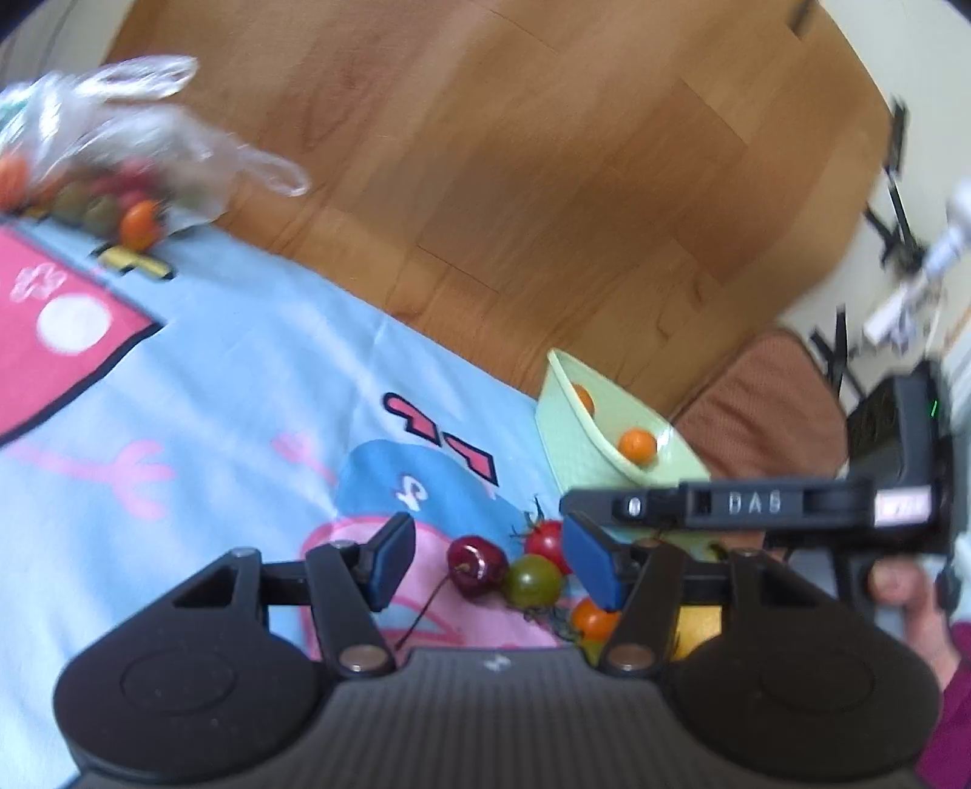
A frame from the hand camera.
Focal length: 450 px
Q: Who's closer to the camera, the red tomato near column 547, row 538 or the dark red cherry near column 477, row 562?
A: The dark red cherry
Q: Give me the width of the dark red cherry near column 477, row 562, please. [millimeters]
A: Approx. 25 mm
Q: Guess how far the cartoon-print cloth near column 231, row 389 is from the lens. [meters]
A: Approx. 0.180 m
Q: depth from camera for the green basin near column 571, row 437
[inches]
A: Approx. 11.7 in
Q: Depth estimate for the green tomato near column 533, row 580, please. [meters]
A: Approx. 0.187 m
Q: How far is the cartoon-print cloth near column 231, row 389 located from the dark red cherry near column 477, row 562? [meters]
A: Approx. 0.134 m
